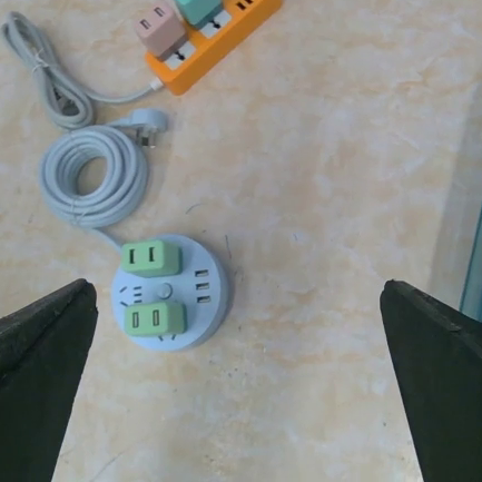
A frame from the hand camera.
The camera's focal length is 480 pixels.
**Suppose two grippers wait at opposite side edges of the image. Which one, right or left, has the longer reach to the green block-shaped plastic plug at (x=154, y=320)?**
right

**The green block-shaped plastic plug would fall on which page of a book spread, right or left, if the image is printed mirrored?**
right

